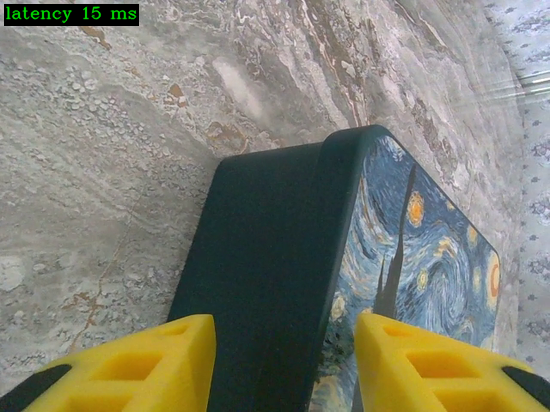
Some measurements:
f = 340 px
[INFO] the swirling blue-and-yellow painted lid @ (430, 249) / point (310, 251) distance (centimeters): 6
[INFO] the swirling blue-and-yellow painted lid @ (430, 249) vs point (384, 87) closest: swirling blue-and-yellow painted lid @ (430, 249)
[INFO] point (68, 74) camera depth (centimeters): 11
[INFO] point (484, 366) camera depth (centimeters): 6
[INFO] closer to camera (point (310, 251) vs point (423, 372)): point (423, 372)
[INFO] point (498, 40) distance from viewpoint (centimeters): 50
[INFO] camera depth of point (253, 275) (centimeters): 10
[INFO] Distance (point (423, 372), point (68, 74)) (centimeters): 13
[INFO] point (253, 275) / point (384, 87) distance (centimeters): 21
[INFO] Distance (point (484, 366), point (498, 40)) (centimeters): 60
